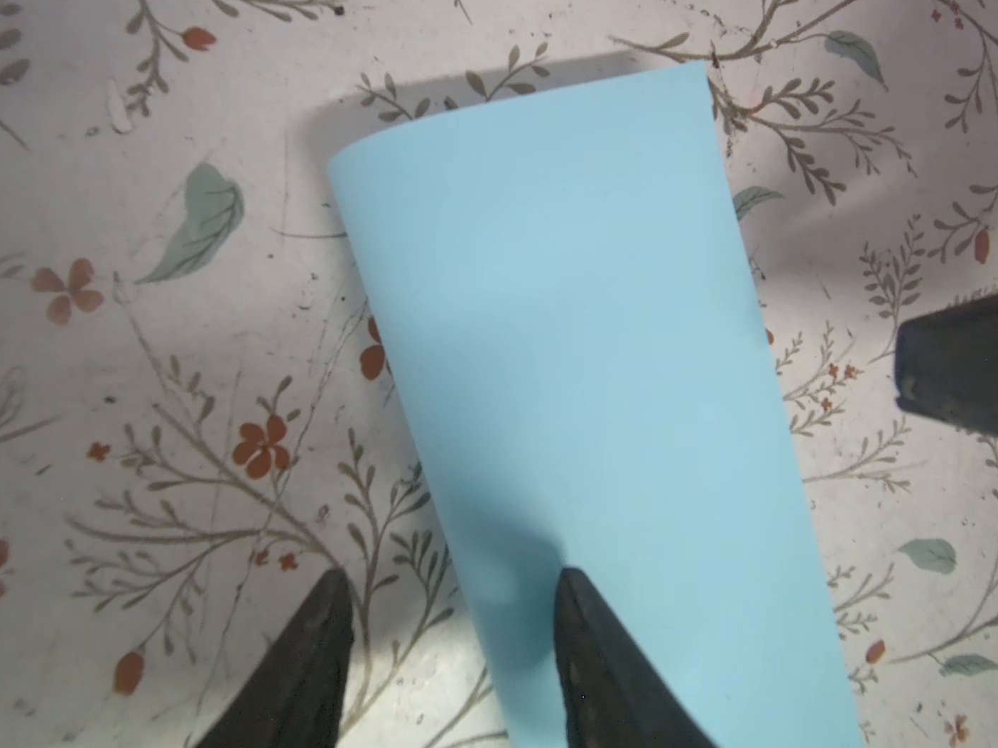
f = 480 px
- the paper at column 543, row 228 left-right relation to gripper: Right
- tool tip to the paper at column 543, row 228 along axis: 0.050 m
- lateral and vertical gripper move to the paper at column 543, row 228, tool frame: Right by 0.023 m and up by 0.056 m
